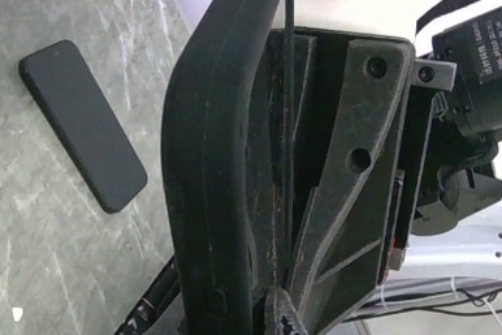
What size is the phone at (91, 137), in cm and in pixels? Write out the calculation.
True size ≈ 14.7 cm
Edges: (41, 49), (128, 202)
Size in the image = √((128 − 41)² + (202 − 49)²) = 176 px
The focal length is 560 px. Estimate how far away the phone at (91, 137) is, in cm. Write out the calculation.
Distance = focal length × true size ÷ size in the image = 560 × 14.7 ÷ 176 = 46.8 cm
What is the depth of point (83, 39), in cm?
52.1
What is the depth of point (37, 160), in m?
0.441
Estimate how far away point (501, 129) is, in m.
0.289
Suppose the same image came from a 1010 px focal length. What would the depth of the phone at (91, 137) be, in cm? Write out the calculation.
Distance = focal length × true size ÷ size in the image = 1010 × 14.7 ÷ 176 = 84.4 cm
